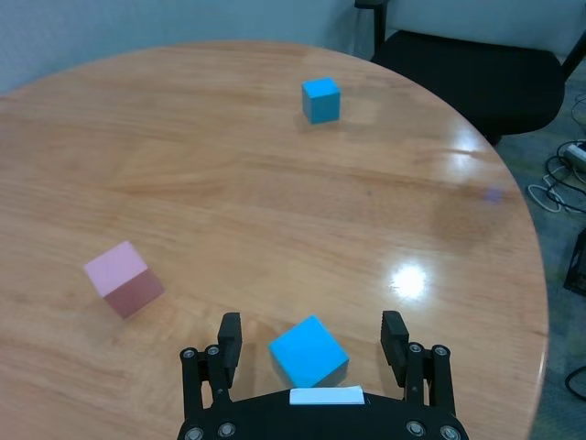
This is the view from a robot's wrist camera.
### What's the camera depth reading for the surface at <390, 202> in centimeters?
28.4

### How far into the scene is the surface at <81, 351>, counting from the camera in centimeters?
21.7

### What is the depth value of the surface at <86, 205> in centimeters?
29.9

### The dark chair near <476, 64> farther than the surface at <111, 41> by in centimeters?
52.5

